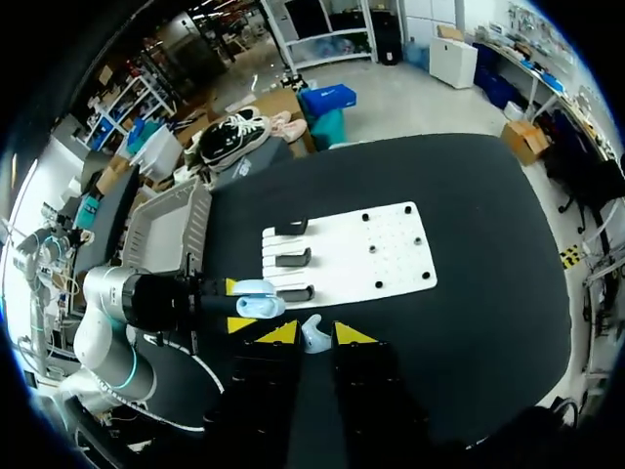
How wide is the flat white pegged board, so I know how far to open the claw? Answer: 0.157m
